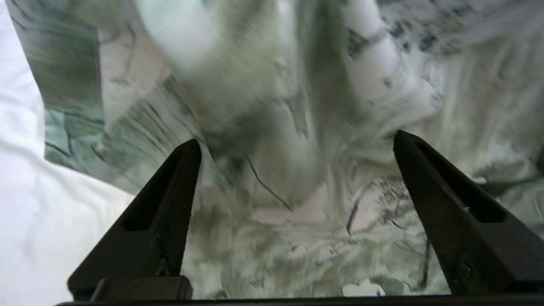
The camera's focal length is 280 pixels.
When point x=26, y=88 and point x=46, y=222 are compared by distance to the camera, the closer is point x=46, y=222.
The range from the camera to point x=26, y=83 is 36.7 centimetres.
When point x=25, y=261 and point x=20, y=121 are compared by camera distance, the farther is point x=20, y=121.
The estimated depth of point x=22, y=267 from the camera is 28.0 centimetres.
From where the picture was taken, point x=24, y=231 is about 29.4 centimetres away.
